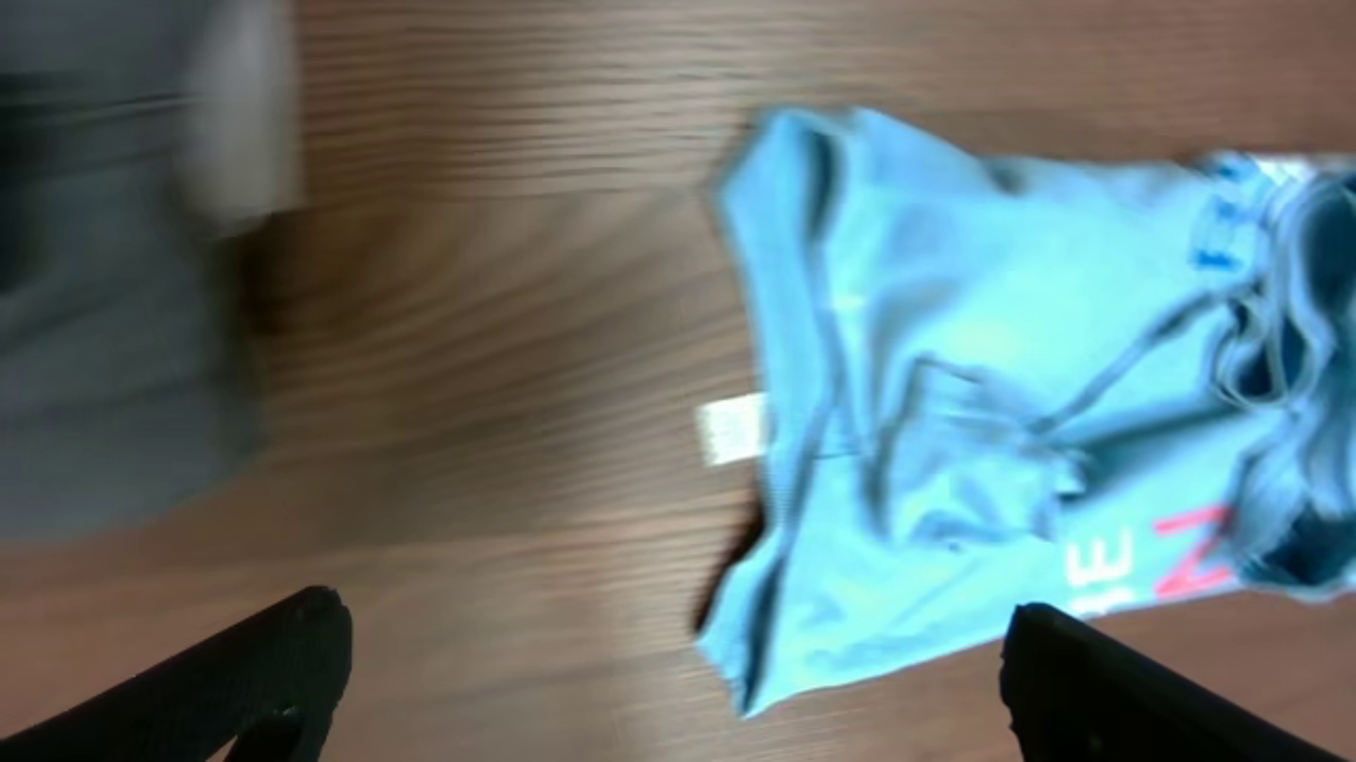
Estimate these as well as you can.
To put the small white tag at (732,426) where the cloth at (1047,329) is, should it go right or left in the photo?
Right
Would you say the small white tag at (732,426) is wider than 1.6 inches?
No
